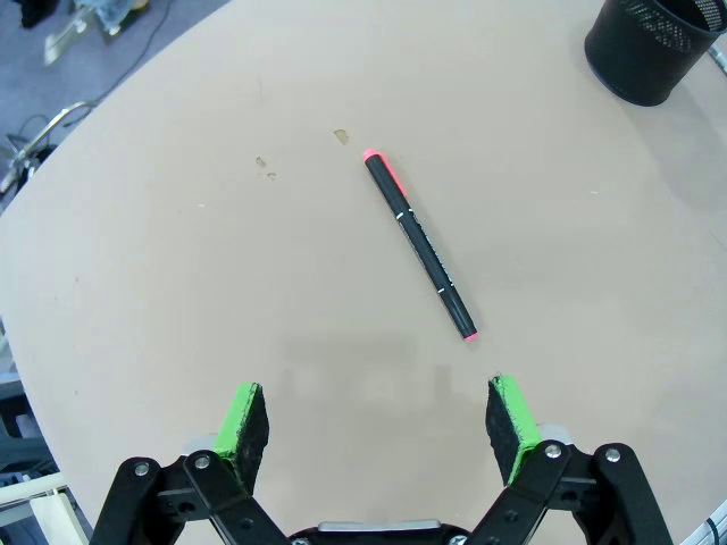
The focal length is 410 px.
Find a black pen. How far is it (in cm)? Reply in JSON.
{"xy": [422, 244], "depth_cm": 24.4}
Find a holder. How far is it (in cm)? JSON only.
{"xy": [658, 44], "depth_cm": 17.0}
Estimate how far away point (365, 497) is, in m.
0.239
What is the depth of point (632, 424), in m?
0.218
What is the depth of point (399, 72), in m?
0.266
